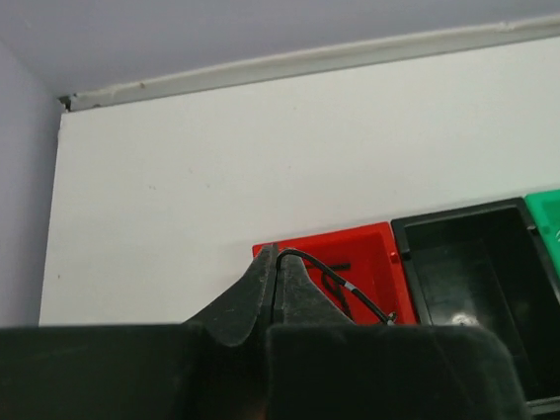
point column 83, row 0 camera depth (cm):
41.1
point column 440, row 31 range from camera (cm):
51.2
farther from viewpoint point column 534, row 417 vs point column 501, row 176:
point column 501, row 176
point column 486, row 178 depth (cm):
41.6
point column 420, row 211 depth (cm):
40.8
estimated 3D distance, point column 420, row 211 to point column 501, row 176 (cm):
10.3
